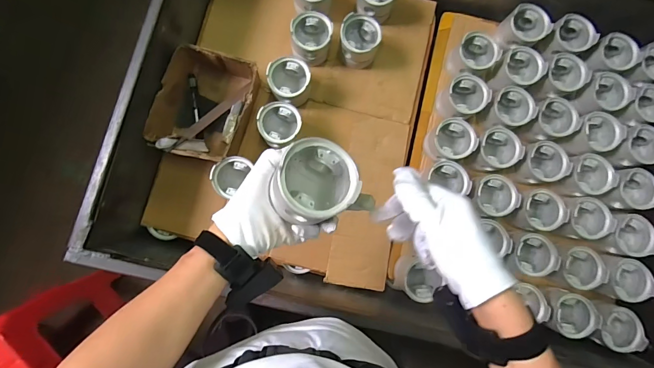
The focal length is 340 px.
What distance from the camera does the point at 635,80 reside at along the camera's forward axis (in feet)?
2.382

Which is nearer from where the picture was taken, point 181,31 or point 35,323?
point 181,31

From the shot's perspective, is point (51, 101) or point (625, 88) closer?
point (625, 88)

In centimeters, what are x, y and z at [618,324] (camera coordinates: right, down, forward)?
(58.8, 28.2, 69.5)

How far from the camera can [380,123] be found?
762mm

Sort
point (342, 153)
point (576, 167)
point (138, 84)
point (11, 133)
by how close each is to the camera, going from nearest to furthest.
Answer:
point (342, 153)
point (138, 84)
point (576, 167)
point (11, 133)

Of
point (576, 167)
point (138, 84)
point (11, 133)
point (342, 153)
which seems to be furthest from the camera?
point (11, 133)

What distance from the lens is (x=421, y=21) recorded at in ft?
2.601

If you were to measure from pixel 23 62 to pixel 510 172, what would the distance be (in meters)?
1.801

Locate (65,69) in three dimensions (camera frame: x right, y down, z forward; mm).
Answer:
(-1139, -501, 1504)

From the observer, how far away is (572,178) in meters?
0.705

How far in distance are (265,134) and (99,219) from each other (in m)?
0.314

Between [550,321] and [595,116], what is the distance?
1.409 ft

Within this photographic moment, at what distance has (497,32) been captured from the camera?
30.05 inches

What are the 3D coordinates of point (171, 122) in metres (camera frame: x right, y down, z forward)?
(-0.326, -0.131, 0.724)

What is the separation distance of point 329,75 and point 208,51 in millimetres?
261

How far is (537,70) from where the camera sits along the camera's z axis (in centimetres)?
71.5

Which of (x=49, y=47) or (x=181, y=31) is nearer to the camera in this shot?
(x=181, y=31)

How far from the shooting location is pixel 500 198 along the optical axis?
727mm

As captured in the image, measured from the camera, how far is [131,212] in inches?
27.19

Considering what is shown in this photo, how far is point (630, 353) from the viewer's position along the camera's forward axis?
2.203 feet

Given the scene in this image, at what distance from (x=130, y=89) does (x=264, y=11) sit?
35.0 centimetres

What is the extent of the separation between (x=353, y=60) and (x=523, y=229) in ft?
1.679
